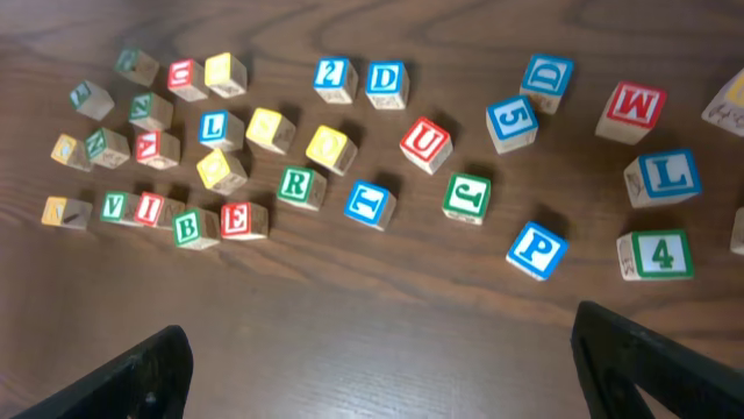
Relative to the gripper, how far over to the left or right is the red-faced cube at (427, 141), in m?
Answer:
Right by 0.045 m
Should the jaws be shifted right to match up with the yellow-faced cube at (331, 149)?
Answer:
No
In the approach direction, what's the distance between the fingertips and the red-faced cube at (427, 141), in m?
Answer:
Around 0.222 m
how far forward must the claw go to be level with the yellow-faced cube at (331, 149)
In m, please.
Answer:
Around 0.243 m
